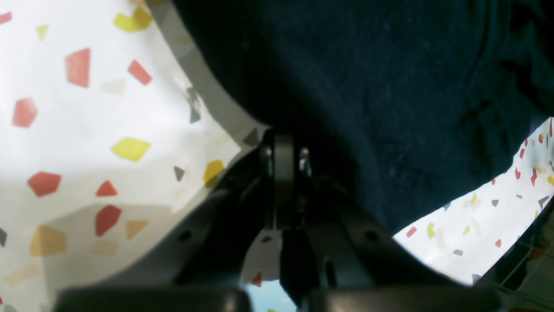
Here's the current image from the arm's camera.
For the spot at pixel (219,165) and the spot at pixel (434,193), whose distance to the camera is larger? Answer: spot at pixel (434,193)
Does the spot at pixel (472,172) lie beyond 7 cm of the camera? Answer: yep
What's the distance to the spot at pixel (259,258) from the camera position in cm? Round it. Leave out the unit. Answer: 11
